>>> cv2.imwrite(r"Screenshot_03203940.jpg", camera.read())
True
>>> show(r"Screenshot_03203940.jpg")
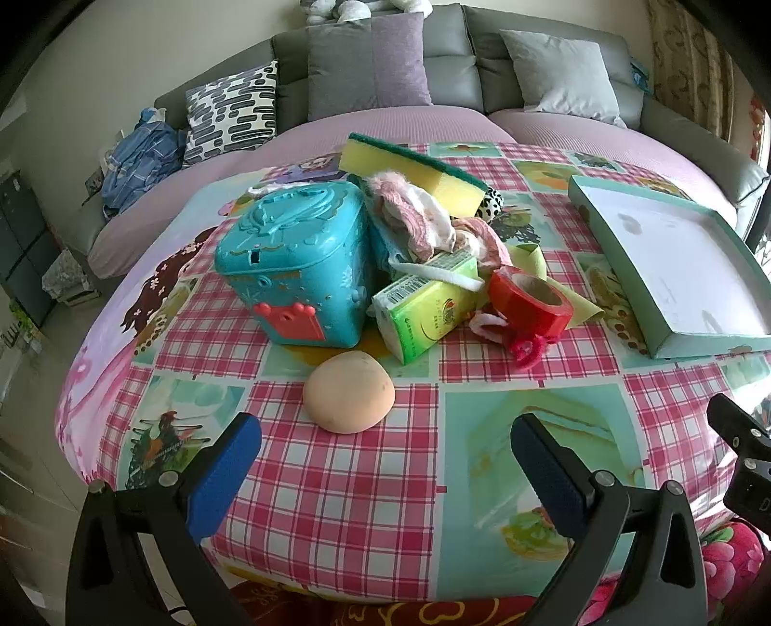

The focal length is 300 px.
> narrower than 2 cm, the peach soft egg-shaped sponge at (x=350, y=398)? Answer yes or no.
No.
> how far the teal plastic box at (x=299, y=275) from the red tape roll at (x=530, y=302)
11.8 cm.
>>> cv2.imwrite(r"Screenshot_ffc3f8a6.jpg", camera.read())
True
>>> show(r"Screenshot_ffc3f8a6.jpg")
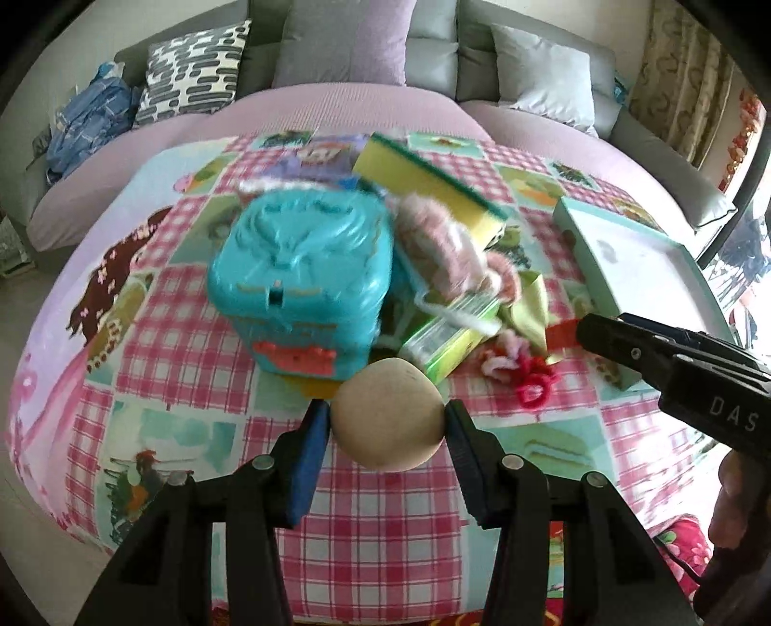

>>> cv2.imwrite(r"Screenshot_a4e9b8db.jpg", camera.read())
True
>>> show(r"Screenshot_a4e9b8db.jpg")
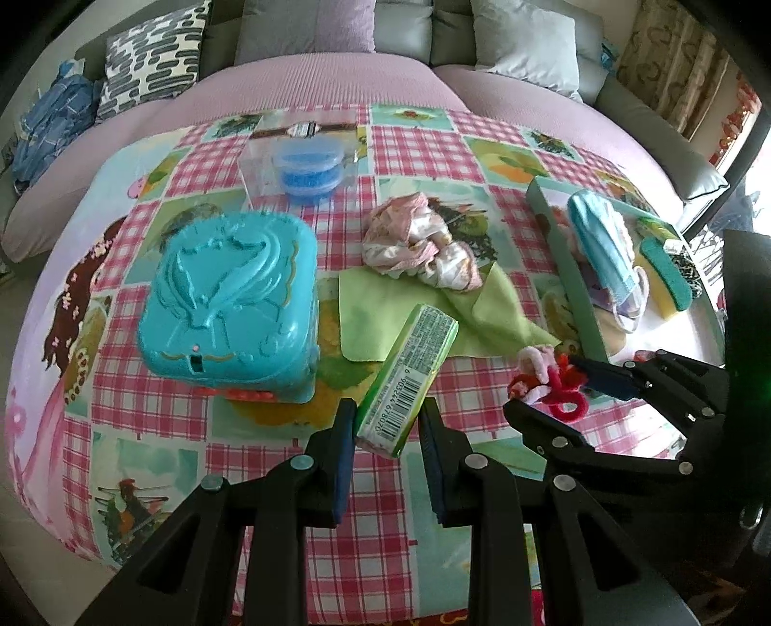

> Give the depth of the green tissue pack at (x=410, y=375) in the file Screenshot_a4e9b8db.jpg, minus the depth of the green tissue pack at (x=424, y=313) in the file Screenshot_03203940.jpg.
-4.1 cm.
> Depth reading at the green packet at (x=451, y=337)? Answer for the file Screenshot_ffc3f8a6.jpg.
14.5 cm.
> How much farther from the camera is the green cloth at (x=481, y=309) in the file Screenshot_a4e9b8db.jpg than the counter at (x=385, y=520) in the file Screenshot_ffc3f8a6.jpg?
5.9 cm.
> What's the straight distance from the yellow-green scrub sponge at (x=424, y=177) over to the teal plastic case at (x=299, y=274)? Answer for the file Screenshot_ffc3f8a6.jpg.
9.2 cm.
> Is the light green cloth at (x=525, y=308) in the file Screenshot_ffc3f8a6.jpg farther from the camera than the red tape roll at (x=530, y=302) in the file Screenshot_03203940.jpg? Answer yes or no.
Yes.
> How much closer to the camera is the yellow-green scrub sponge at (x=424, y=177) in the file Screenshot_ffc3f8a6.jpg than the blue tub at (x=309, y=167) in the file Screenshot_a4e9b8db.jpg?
5.5 cm.
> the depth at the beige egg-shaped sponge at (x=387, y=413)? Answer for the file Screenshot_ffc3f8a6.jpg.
11.4 cm.
